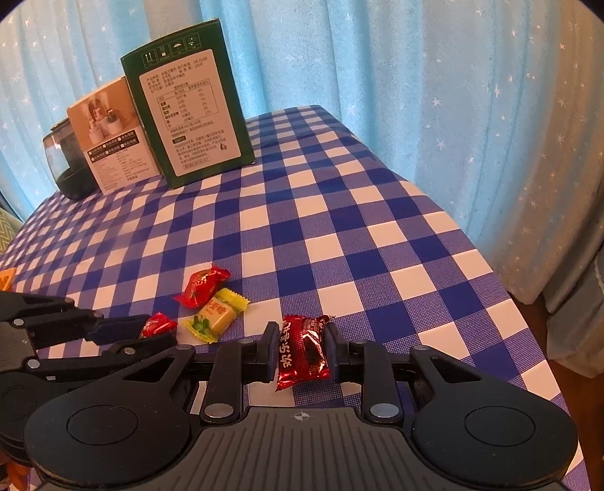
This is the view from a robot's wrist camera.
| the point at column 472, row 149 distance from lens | 0.566 m |
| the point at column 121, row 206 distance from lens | 0.353 m |
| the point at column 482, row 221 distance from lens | 0.771 m |
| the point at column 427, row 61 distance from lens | 0.456 m |
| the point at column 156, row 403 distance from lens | 0.054 m |
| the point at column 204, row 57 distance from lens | 0.246 m |
